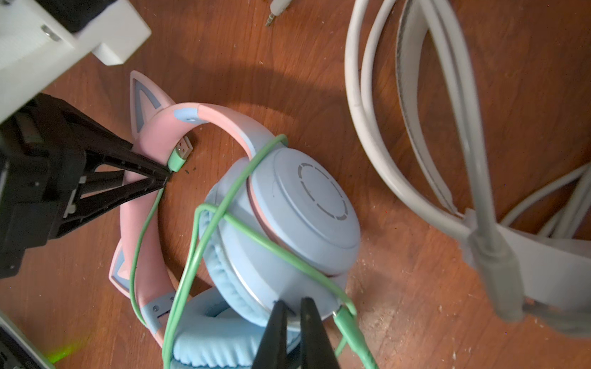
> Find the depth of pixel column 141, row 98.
Roughly 17.9 cm.
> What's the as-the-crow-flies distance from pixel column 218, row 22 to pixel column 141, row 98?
approx 8.0 cm
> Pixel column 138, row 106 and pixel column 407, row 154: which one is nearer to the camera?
Should be pixel column 407, row 154.
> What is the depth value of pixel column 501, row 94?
I'd estimate 12.8 cm.
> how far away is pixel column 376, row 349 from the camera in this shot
I'd say 16.6 cm.
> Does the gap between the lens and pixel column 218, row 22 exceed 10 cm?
yes
